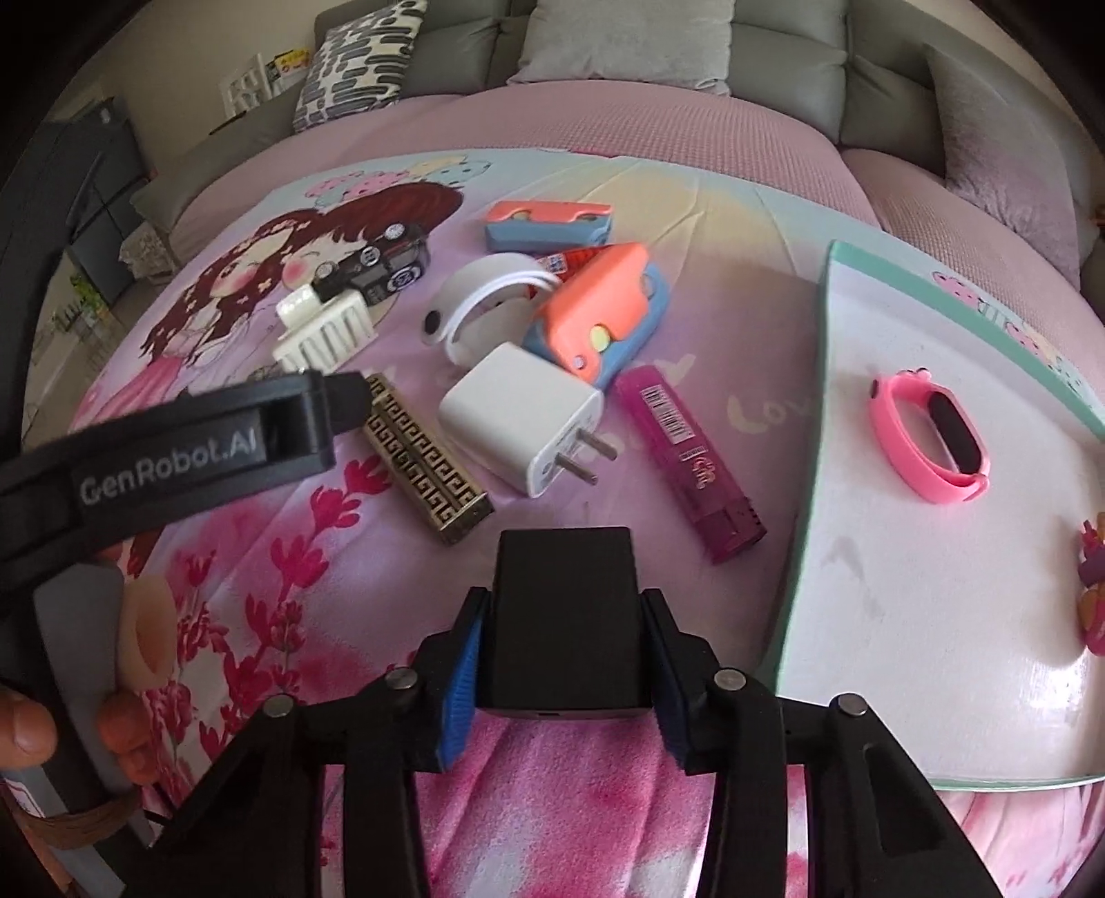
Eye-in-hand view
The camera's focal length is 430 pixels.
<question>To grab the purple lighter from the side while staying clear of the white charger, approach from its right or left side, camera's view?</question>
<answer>right</answer>
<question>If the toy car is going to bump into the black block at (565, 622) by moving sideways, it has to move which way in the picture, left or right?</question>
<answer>right</answer>
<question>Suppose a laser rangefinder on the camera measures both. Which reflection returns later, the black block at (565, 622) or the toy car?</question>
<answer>the toy car</answer>
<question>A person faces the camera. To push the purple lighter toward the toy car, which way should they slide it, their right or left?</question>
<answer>right</answer>
